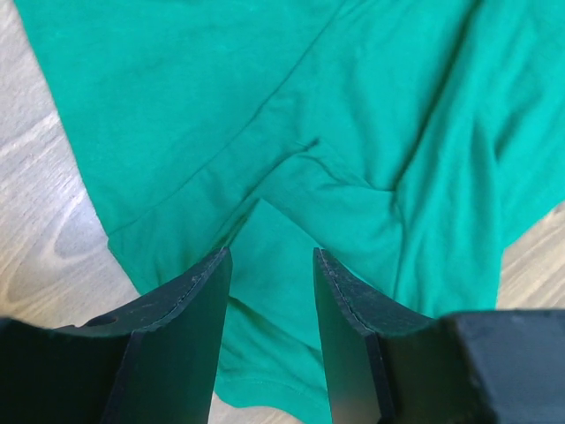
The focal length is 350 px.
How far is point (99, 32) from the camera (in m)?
0.165
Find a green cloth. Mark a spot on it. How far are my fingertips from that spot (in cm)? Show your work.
Where the fingertips would meet: pixel (271, 254), depth ≈ 14.9 cm
Green cloth: pixel (385, 132), depth ≈ 20.8 cm
Forward = object depth − fingertip depth = 20.8 − 14.9 = 5.9 cm
Right of the fingertips ≈ 6.6 cm
Down from the fingertips ≈ -6.7 cm
Distance = √(forward² + right² + down²) = √(5.9² + 6.6² + (-6.7)²) = 11.1 cm
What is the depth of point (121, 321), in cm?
7.4
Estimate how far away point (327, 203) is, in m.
0.200
